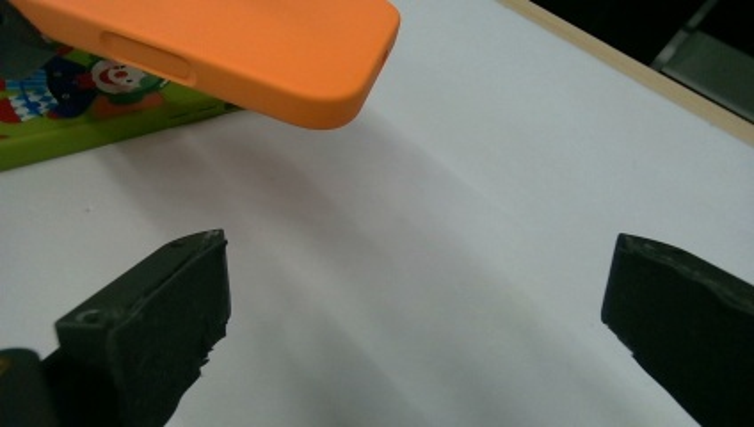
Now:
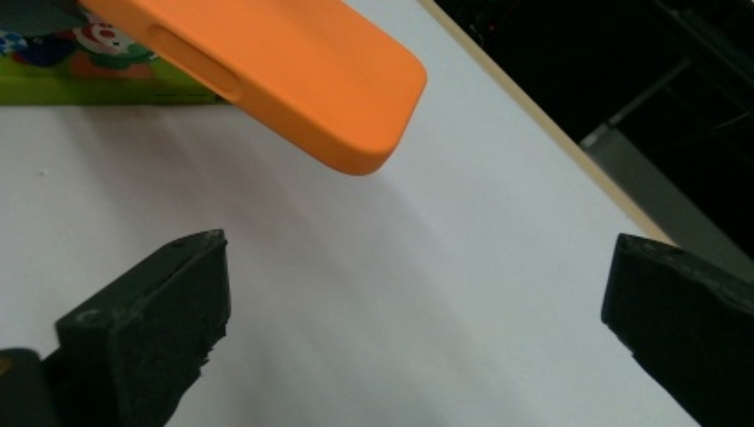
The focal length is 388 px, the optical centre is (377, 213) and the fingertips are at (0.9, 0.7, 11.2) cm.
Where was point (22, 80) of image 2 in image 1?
[58, 133]
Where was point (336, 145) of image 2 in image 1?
[289, 99]
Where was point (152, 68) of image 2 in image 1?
[162, 94]
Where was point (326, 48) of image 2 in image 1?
[283, 20]
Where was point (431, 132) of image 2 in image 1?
[453, 86]
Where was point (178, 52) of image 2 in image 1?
[135, 54]
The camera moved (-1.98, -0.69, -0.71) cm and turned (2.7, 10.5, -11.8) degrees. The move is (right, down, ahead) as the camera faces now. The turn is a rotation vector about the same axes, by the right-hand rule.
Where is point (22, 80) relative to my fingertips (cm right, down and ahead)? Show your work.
Same point in image 1: (58, 133)
Lens distortion: small
Without the rotation = (58, 133) rotated by (-2.7, -10.5, 11.8) degrees = (-50, 56)
Shift in x = -50 − 22 = -72 px
Pixels from centre = -50 − 377 = -427 px
Depth = (focal length × move right − pixels from centre × move ahead) ÷ shift = (388 × (-1.98) − (-427) × (-0.71)) ÷ (-72) = (-768.24 − 303.17) ÷ (-72) = -1071.41 ÷ (-72) = 14.9 cm
Right of the camera ≈ -13.8 cm
Down from the camera ≈ -5.1 cm
Offset = (right, down, depth) − fingertips = (-13.8, -5.1, 14.9) − (0.9, 0.7, 11.2) = (-14.7, -5.8, 3.7) cm
Between the fingers? no
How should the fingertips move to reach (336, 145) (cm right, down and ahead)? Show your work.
Same point in image 1: (289, 99)
Lens distortion: small
Without the rotation = (289, 99) rotated by (-2.7, -10.5, 11.8) degrees = (238, 89)
Shift in x = 238 − 336 = -98 px
Pixels from centre = 238 − 377 = -139 px
Depth = (focal length × move right − pixels from centre × move ahead) ÷ shift = (388 × (-1.98) − (-139) × (-0.71)) ÷ (-98) = (-768.24 − 98.69) ÷ (-98) = -866.93 ÷ (-98) = 8.8 cm
Right of the camera = (x − centre x) × depth ÷ focal length = (336 − 377) × 8.8 ÷ 388 = -0.9 cm
Down from the camera = (y − centre y) × depth ÷ focal length = (145 − 213) × 8.8 ÷ 388 = -1.5 cm
Offset = (right, down, depth) − fingertips = (-0.9, -1.5, 8.8) − (0.9, 0.7, 11.2) = (-1.8, -2.2, -2.4) cm
Between the fingers? no
